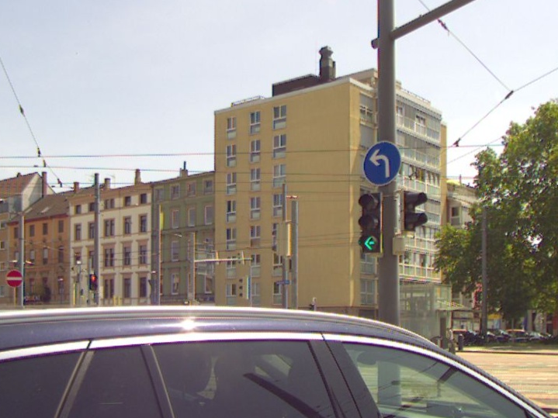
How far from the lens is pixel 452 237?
69.3 m

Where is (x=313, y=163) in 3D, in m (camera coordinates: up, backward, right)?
(3.93, -72.32, 2.95)

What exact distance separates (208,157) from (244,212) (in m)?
7.22

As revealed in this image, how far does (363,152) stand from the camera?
37.1 ft

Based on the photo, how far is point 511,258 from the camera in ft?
225

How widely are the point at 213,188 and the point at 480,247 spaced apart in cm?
2741

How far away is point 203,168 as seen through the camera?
80.1 m

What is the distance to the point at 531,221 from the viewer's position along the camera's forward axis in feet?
224

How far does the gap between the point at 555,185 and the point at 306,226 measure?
2059 cm

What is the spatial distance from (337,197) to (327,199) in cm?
100

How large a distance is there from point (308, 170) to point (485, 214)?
15751 mm

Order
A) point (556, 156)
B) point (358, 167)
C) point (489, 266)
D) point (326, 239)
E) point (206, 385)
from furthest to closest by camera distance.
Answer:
point (326, 239)
point (489, 266)
point (556, 156)
point (358, 167)
point (206, 385)

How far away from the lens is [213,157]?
7943 centimetres

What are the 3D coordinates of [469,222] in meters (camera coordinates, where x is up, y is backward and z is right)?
(-1.38, -73.36, 17.06)

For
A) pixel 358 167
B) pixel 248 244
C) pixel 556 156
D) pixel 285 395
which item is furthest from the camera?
pixel 248 244

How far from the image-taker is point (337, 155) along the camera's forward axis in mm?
70947

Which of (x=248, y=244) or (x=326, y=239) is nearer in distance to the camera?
(x=326, y=239)

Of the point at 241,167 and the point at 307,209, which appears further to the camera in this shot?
the point at 241,167

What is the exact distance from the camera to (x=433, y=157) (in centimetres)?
8256

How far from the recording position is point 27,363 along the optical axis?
1901 millimetres

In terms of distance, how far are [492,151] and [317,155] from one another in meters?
15.5

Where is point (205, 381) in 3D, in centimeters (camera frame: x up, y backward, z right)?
(-72, -326, -32)
